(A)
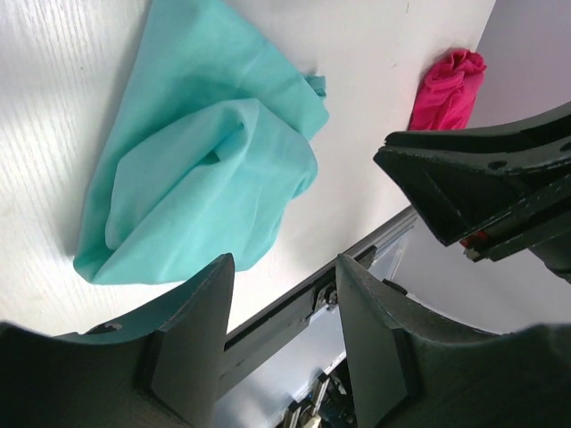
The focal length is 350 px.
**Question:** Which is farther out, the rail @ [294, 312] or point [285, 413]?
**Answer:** Point [285, 413].

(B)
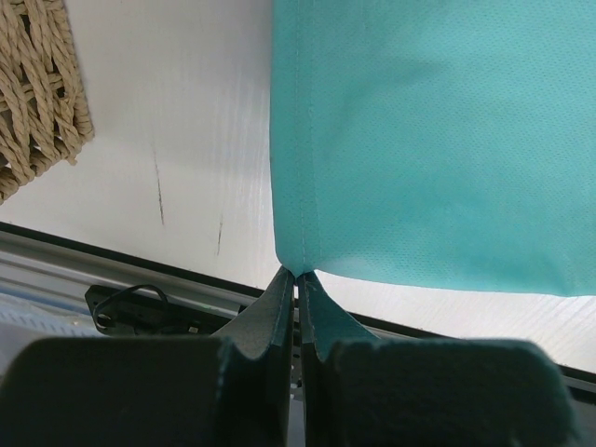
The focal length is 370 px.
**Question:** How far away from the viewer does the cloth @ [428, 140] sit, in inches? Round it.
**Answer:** 6 inches.

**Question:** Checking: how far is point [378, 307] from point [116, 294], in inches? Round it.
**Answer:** 9 inches.

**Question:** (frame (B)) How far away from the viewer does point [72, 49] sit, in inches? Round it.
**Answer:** 7 inches.

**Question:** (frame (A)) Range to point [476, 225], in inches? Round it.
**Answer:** 9 inches.

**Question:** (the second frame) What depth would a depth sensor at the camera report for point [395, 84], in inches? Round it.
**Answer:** 6 inches.

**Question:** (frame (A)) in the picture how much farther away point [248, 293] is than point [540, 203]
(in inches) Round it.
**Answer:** 12 inches.

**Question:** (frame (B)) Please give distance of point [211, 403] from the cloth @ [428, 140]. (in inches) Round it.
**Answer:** 6 inches.

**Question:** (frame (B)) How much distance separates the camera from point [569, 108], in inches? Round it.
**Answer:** 6 inches.

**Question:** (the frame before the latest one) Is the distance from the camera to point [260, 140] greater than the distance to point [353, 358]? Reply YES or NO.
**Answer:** YES.

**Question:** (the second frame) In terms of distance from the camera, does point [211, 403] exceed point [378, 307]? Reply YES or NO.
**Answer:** NO.

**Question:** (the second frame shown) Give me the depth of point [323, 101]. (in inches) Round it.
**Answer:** 6 inches.

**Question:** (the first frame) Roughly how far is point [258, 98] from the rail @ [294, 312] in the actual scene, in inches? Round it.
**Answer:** 17 inches.

